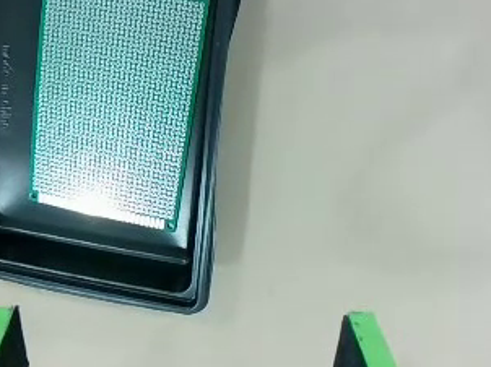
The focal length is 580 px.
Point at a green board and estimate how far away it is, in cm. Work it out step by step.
Position in the image: (119, 36)
Endpoints: (36, 86), (192, 109)
Apparent size = √((192 − 36)² + (109 − 86)²) = 158 px
True size ≈ 7.9 cm
Depth = focal length × true size / apparent size = 580 × 7.9 / 158 = 29.0 cm
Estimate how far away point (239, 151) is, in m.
0.27
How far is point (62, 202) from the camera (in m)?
0.30
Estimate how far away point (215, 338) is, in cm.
30.3
